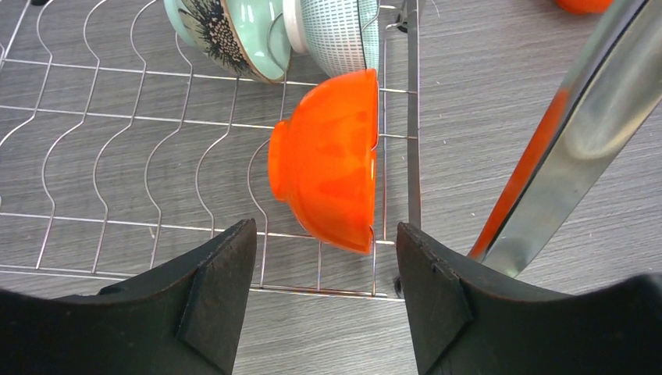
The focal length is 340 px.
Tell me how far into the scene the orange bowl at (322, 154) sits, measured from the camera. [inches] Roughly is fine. Around 7 inches.
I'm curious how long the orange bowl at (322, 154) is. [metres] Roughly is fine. Looks like 0.09 metres.
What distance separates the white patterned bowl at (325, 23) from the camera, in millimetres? About 210 millimetres.
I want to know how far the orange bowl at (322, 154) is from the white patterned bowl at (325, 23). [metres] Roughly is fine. Close to 0.09 metres.
